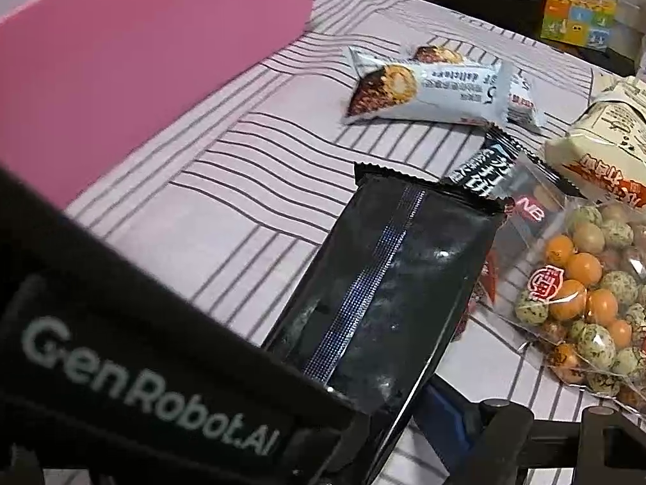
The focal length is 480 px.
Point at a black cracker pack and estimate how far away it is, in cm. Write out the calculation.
Location: (367, 326)
Edges: (291, 298), (432, 371)
Size in pixels = √((432 - 291)² + (371 - 298)²) = 159 px
Real size ≈ 4.8 cm
Distance from the camera = focal length · real size / size in pixels = 480 · 4.8 / 159 = 14.5 cm
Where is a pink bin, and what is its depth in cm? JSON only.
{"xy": [64, 48], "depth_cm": 17.9}
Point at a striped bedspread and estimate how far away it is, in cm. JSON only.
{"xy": [224, 204], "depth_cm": 23.3}
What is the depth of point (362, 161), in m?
0.25
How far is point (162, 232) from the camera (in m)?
0.22
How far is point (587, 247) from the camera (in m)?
0.19
